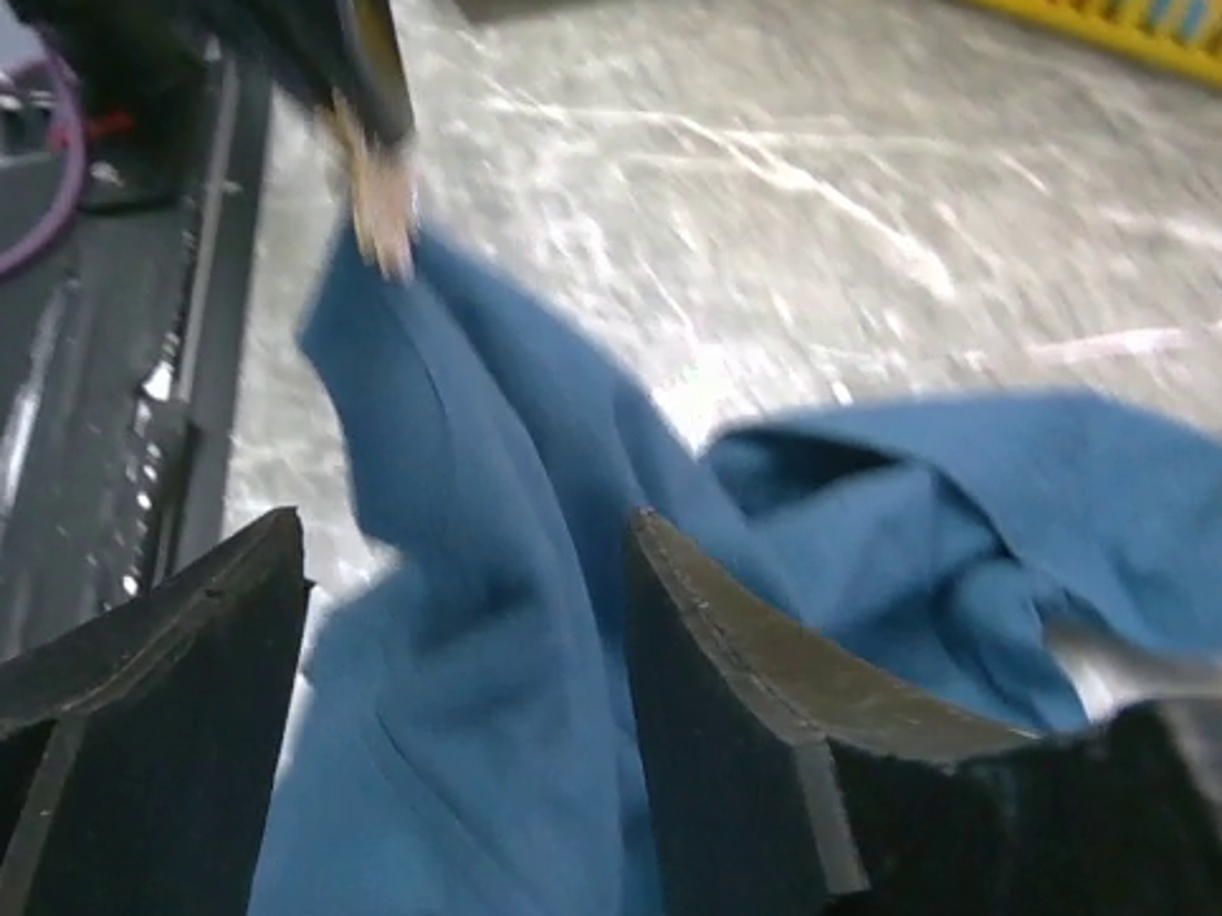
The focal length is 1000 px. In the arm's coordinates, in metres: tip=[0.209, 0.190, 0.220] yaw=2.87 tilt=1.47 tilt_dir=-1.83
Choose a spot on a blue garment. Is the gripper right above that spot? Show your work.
Blue garment: pixel (471, 426)
Going straight down, the gripper lands at: (564, 829)
Offset right in the image ~ -0.003 m
Offset up in the image ~ 0.036 m
Image right, in the arm's axes = (cos(yaw), sin(yaw)) = (cos(2.87), sin(2.87)) = (-0.963, 0.268)
Image up, in the arm's axes = (-sin(yaw), cos(yaw)) = (-0.268, -0.963)
Move = offset right * image right + offset up * image up = -0.003 * (-0.963, 0.268) + 0.036 * (-0.268, -0.963) = (-0.007, -0.035) m
Target = tip + move = (0.209, 0.190) + (-0.007, -0.035) = (0.202, 0.155) m
Distance to move = sqrt((-0.007)**2 + (-0.035)**2) = 0.036 m
Lined up (within 0.02 m)? 0.036 >= 0.02, so no
